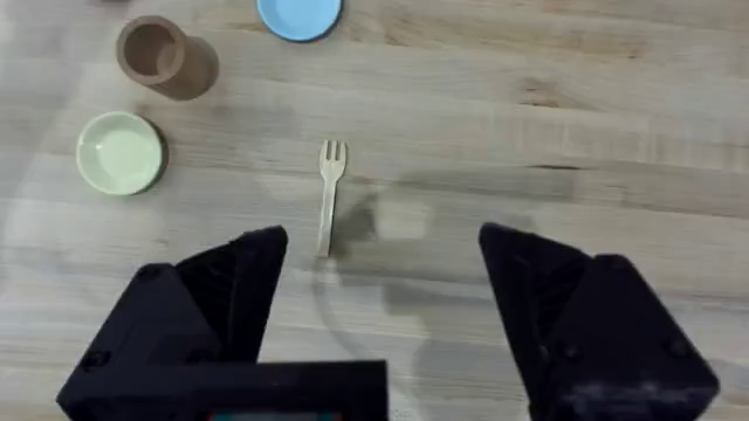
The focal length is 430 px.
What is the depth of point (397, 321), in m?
0.414
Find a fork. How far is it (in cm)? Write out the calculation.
Position in the image: (334, 147)
Opposite edges: (330, 241), (333, 141)
Span in pixels = √((333 − 330)² + (241 − 141)²) = 100 px
True span ≈ 9.7 cm
Depth = focal length × true span ÷ span in pixels = 430 × 9.7 ÷ 100 = 41.7 cm
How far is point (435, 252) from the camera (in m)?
0.414
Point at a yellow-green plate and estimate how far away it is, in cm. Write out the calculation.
Position in the image: (118, 152)
Opposite edges: (76, 153), (163, 153)
Span in pixels = 163 − 76 = 87 px
True span ≈ 8.2 cm
Depth = focal length × true span ÷ span in pixels = 430 × 8.2 ÷ 87 = 40.5 cm
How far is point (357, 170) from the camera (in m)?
0.414
